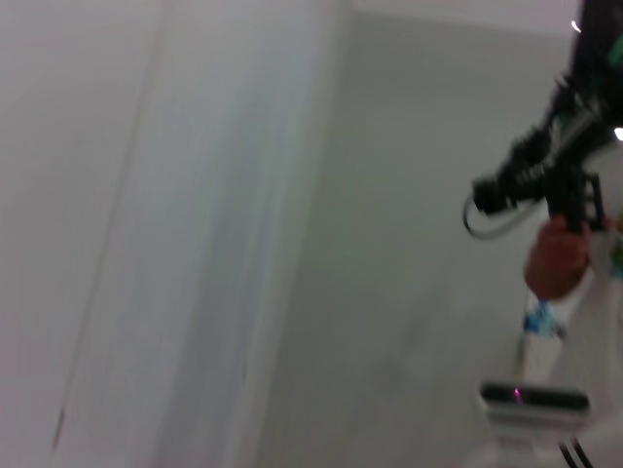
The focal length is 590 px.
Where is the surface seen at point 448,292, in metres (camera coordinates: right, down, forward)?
(0.317, 0.125, 1.318)

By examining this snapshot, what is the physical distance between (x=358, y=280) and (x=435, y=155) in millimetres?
344

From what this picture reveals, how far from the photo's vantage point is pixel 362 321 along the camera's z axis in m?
1.30

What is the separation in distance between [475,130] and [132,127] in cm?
98.3

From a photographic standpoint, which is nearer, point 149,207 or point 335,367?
point 149,207

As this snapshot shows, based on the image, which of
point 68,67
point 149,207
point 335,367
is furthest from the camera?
point 335,367

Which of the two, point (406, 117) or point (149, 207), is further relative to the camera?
point (406, 117)

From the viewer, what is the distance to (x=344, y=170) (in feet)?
4.45

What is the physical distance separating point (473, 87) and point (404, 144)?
0.724 feet

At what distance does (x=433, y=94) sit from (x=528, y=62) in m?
0.24

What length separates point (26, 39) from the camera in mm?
459

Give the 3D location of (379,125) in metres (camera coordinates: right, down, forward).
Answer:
(0.172, -0.259, 1.381)

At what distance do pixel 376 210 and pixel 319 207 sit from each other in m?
0.13

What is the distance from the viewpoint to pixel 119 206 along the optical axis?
0.60 metres

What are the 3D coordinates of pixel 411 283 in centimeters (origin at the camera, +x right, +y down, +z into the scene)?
(23.6, 10.3, 132.0)

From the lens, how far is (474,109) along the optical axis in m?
1.40

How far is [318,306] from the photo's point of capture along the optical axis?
4.270 ft

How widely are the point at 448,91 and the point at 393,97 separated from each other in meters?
0.13

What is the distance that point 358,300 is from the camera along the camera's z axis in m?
1.31

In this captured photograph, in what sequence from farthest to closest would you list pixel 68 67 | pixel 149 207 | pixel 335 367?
pixel 335 367, pixel 149 207, pixel 68 67

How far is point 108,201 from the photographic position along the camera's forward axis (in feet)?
1.91

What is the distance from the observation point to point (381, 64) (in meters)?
1.40

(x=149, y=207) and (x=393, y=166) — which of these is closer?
(x=149, y=207)
